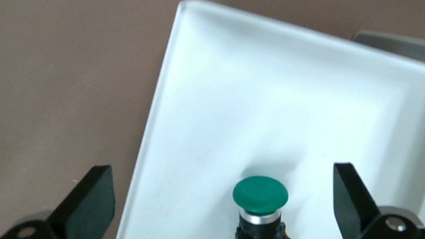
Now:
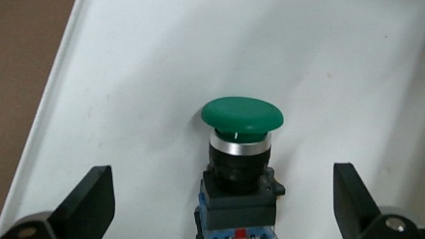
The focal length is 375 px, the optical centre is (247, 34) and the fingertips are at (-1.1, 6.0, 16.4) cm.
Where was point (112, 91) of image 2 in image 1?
[173, 179]
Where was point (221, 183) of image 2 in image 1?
out of view
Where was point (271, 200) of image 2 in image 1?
out of view
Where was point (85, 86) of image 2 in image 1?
[155, 177]
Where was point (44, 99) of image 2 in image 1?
[131, 187]
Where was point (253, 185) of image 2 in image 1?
out of view
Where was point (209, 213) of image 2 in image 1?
out of view
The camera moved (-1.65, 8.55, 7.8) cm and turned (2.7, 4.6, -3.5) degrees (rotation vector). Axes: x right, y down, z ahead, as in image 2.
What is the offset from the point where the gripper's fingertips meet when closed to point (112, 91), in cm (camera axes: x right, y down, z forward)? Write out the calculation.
Match in image 1: (173, 179)
Lens distortion: small
With the camera's turn undone = (173, 179) rotated by (-2.7, -4.6, 3.5) degrees = (130, 197)
Shift in y = 197 - 91 = 106 px
Pixels from centre = 197 - 34 = 163 px
Depth = (focal length · move down - pixels from centre · move ahead) / shift = (375 · 8.55 - 163 · 7.8) / 106 = (3206.25 - 1271.4) / 106 = 1934.85 / 106 = 18.3 cm
Right of the camera = (x - centre x) · depth / focal length = (112 - 247) · 18.3 / 375 = -6.6 cm
Down from the camera = (y - centre y) · depth / focal length = (91 - 34) · 18.3 / 375 = 2.8 cm
Offset = (right, down, depth) - fingertips = (-6.6, 2.8, 18.3) - (-1.1, 6.0, 16.4) = (-5.5, -3.2, 1.9) cm
Between the fingers? no
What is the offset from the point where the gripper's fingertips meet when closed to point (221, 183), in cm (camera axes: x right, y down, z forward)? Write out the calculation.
Match in image 1: out of view, so can't triangulate
Depth ≈ 17.2 cm
Right of the camera = (x - centre x) · depth / focal length = (221 - 247) · 17.2 / 375 = -1.2 cm
Down from the camera = (y - centre y) · depth / focal length = (183 - 34) · 17.2 / 375 = 6.8 cm
Offset = (right, down, depth) - fingertips = (-1.2, 6.8, 17.2) - (-1.1, 6.0, 16.4) = (-0.1, 0.8, 0.8) cm
Between the fingers? maybe
